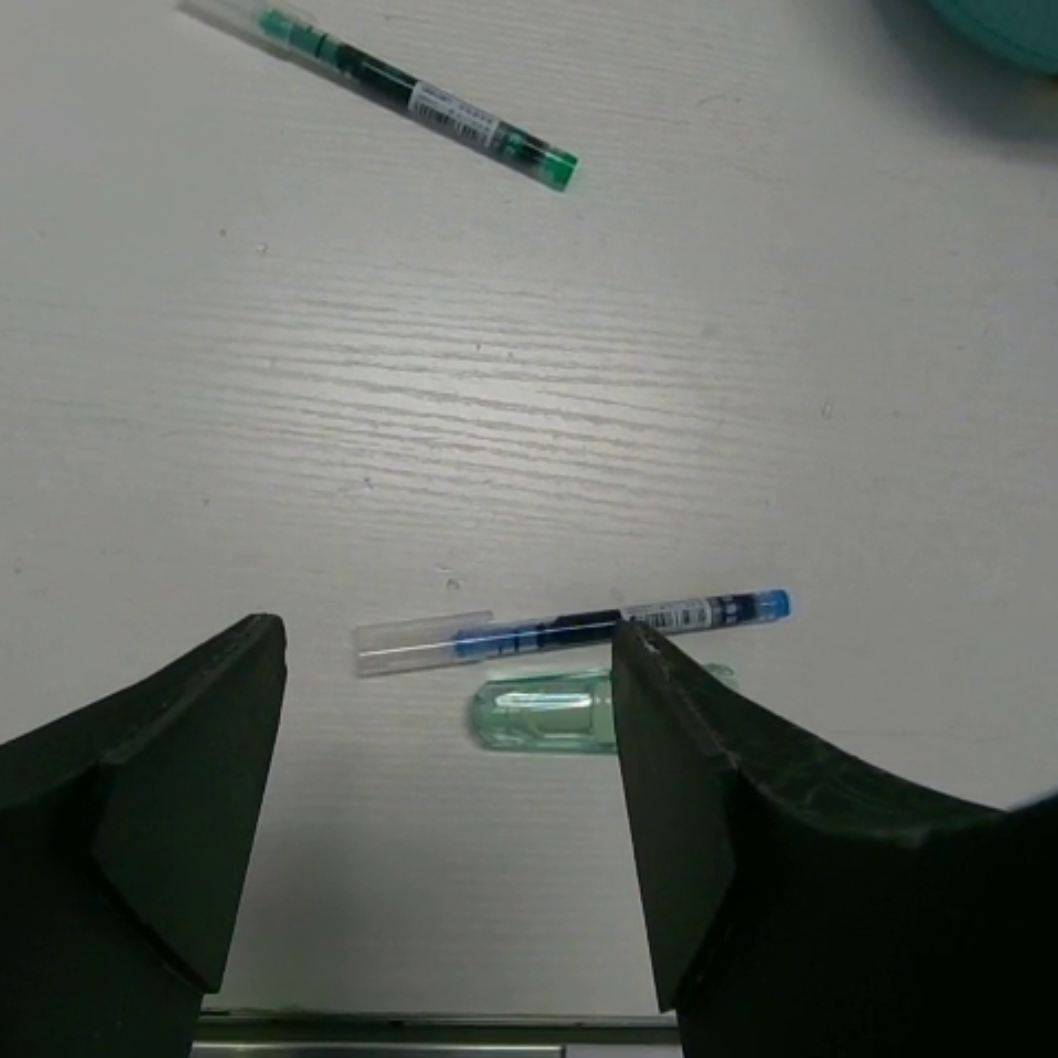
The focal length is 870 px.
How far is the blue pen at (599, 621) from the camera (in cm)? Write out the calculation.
True size ~ 14.1 cm
Edge pixels: (356, 652), (787, 598)
Apparent size = sqrt((787 - 356)**2 + (652 - 598)**2) = 434 px
Distance = focal length * true size / apparent size = 870 * 14.1 / 434 = 28.3 cm
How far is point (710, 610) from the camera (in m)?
0.28
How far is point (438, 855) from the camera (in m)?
0.27
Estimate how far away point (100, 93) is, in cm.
27.6
